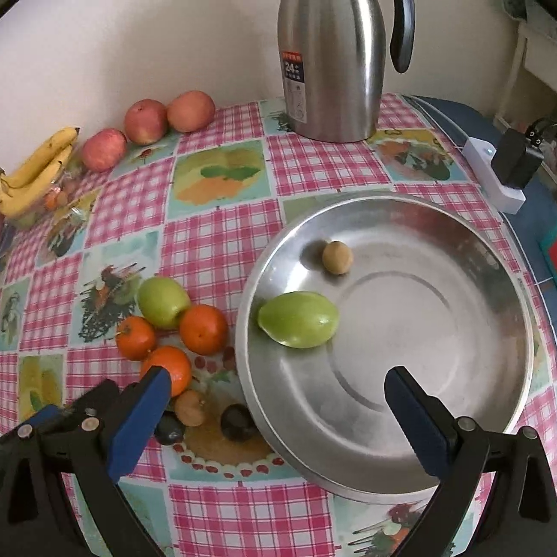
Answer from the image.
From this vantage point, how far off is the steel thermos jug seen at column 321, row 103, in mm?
That's 240mm.
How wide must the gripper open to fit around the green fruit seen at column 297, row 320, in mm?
roughly 37mm
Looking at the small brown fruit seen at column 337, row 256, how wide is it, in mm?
About 25mm across.
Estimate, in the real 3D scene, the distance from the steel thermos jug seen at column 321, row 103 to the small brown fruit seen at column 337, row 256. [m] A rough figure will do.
Around 0.19m.
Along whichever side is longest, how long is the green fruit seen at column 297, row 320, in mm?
My estimate is 54mm.
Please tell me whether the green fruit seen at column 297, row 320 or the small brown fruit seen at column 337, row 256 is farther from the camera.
I think the small brown fruit.
